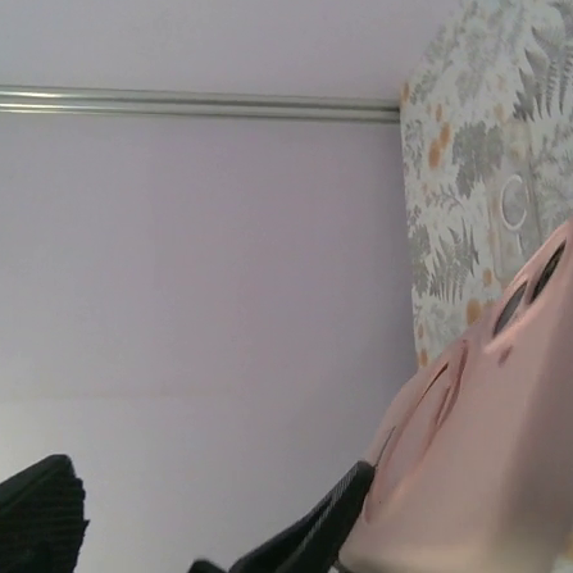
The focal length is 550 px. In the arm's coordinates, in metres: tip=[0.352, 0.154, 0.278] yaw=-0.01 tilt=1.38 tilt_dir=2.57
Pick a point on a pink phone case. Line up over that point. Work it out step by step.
Pink phone case: pixel (486, 445)
Where the gripper would land: (453, 480)
Gap right in the image ≈ 0.008 m
Gap up in the image ≈ 0.007 m
Image right, in the arm's axes = (cos(yaw), sin(yaw)) = (cos(-0.01), sin(-0.01)) = (1.000, -0.010)
Image up, in the arm's axes = (-sin(yaw), cos(yaw)) = (0.010, 1.000)
Move = gap right · image right + gap up · image up = 0.008 · (1.000, -0.010) + 0.007 · (0.010, 1.000) = (0.008, 0.007) m
Goal = tip + move = (0.352, 0.154) + (0.008, 0.007) = (0.360, 0.161) m
Length of the move = √(0.008² + 0.007²) = 0.011 m
Lined up before the move (within 0.02 m)? 0.011 < 0.02, so yes
